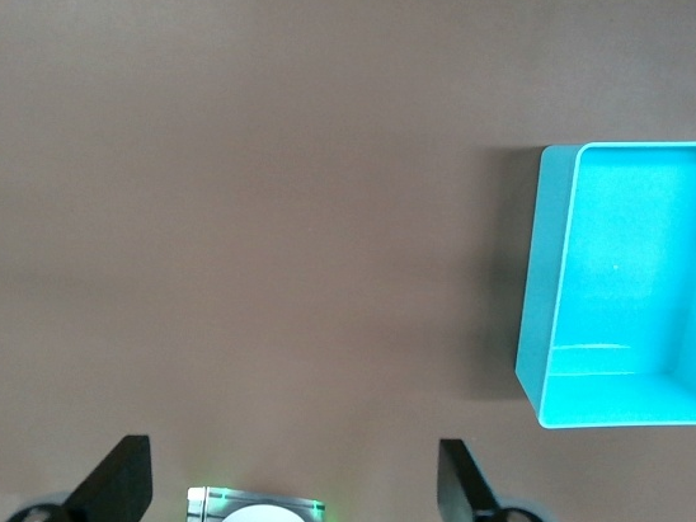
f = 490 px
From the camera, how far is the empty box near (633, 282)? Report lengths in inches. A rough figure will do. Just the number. 25
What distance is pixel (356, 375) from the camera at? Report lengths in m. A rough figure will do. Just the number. 0.65
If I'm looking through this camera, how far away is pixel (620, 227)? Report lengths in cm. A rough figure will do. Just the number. 61
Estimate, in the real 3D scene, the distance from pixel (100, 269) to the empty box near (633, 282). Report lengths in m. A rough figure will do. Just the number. 0.66
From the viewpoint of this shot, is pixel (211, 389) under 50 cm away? No.
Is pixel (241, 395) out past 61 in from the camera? No.
